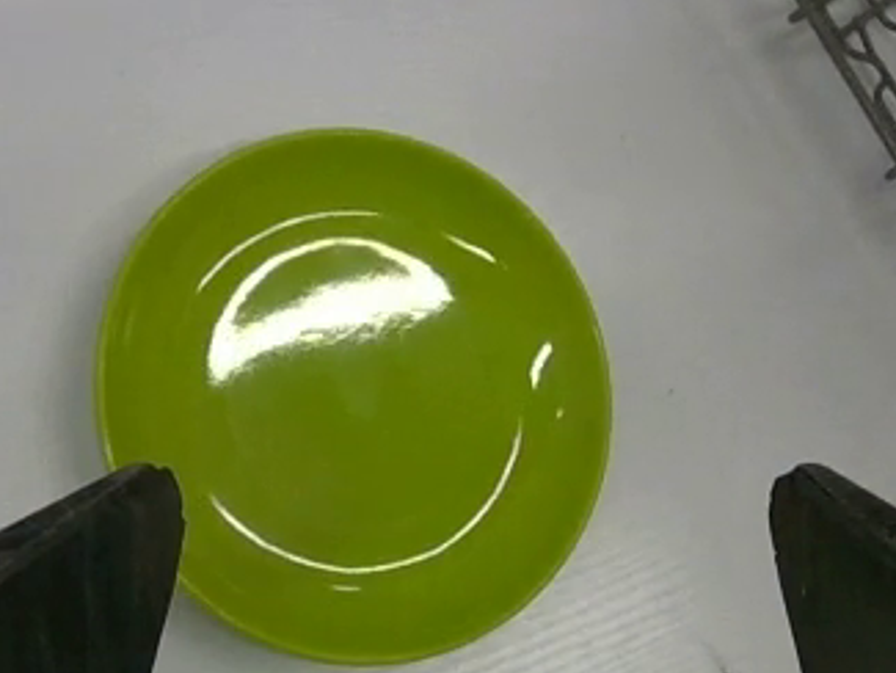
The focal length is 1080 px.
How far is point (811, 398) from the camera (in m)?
0.392
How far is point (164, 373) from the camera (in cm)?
28.1
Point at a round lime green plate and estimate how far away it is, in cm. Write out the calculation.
Pixel: (348, 387)
Edges: (217, 161), (500, 625)
Apparent span = √((500 − 217)² + (625 − 161)²) = 543 px
True span ≈ 15.1 cm
Distance = focal length × true span ÷ apparent span = 1080 × 15.1 ÷ 543 = 30.0 cm
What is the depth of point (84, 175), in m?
0.288
